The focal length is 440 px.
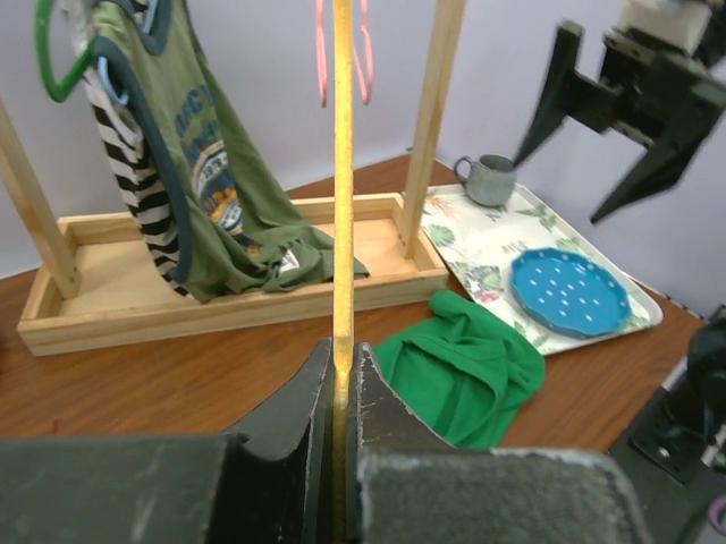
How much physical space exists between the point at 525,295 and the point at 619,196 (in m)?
0.365

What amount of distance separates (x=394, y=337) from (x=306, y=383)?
0.535m

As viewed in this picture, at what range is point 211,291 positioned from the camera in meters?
0.570

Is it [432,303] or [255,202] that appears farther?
[255,202]

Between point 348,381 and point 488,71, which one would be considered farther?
point 488,71

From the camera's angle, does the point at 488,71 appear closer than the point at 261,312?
No

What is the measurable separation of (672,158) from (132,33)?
1.444 feet

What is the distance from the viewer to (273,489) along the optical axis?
4.7 centimetres

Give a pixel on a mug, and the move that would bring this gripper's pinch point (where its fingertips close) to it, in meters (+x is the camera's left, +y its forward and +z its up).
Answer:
(490, 179), offset (-0.245, 0.722, 0.214)

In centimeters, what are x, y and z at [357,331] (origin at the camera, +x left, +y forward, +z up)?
(1.8, 64.1, -8.1)

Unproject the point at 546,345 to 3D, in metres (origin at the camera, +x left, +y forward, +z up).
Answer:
(-0.260, 0.652, -0.103)

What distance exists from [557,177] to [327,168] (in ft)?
1.623

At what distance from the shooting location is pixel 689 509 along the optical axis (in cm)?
49.0

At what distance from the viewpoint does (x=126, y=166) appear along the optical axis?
44.9 centimetres

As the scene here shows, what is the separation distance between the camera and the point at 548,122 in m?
0.404

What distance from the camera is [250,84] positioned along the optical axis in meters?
0.770

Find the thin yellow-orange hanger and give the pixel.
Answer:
(343, 227)

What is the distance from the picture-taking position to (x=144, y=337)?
22.96 inches

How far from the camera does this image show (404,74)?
3.234 feet
